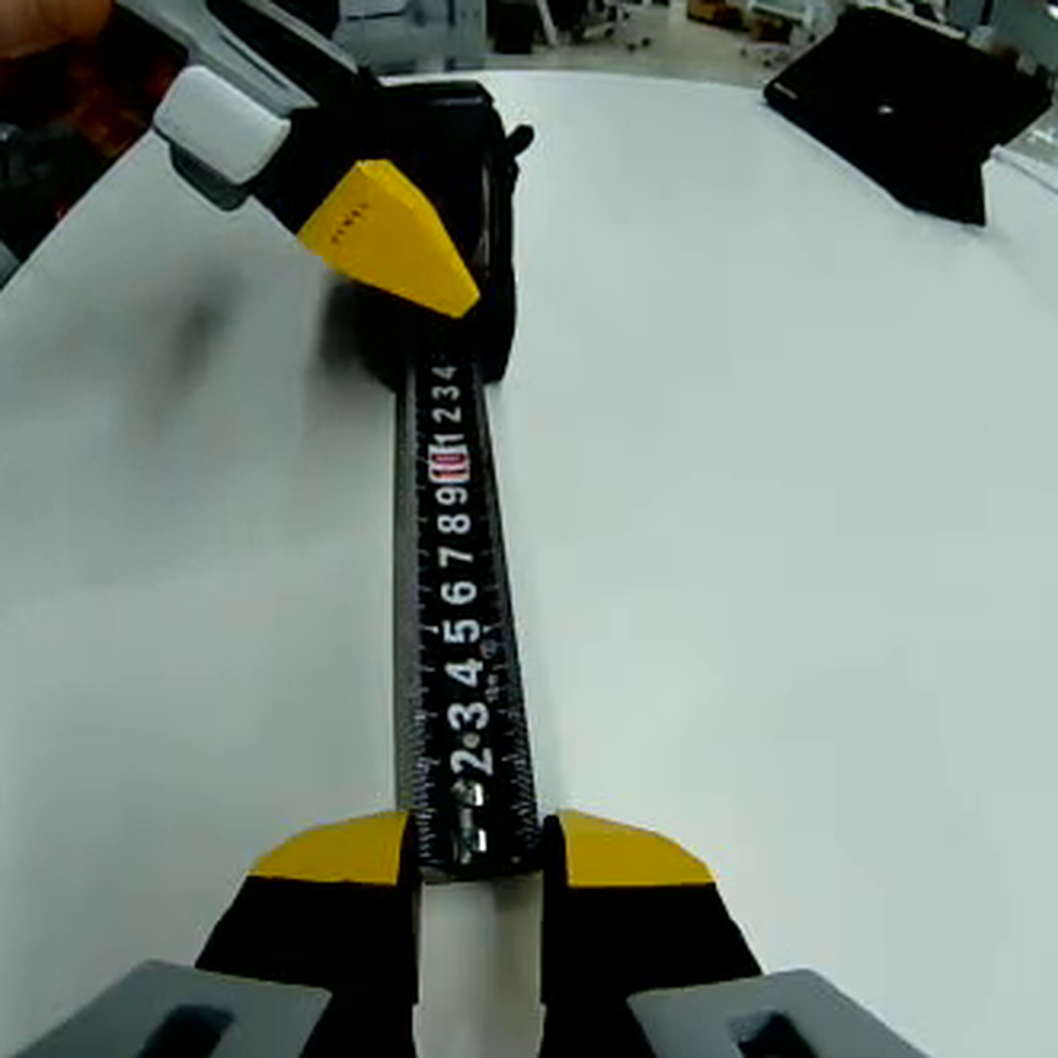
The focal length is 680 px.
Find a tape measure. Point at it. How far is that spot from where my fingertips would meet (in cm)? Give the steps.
Where the fingertips would meet: at (504, 788), depth ≈ 12.5 cm
Tape measure: at (465, 752), depth ≈ 11.8 cm
Ahead = object depth - fingertip depth = 11.8 - 12.5 = -0.7 cm
Right of the fingertips ≈ -0.8 cm
Down from the fingertips ≈ -1.1 cm
Distance = √(ahead² + right² + down²) = √((-0.7)² + (-0.8)² + (-1.1)²) = 1.5 cm
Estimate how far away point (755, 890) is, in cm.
11.6
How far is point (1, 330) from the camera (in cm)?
26.1
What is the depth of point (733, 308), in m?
0.257
